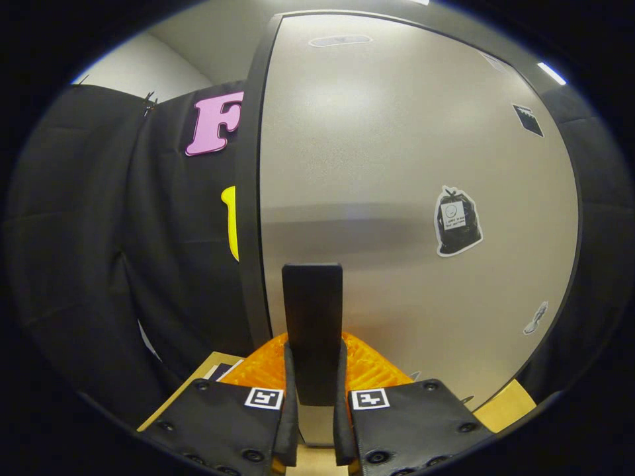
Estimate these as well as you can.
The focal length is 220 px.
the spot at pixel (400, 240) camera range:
13 centimetres
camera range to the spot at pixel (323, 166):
13 centimetres
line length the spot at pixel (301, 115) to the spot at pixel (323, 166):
5 centimetres
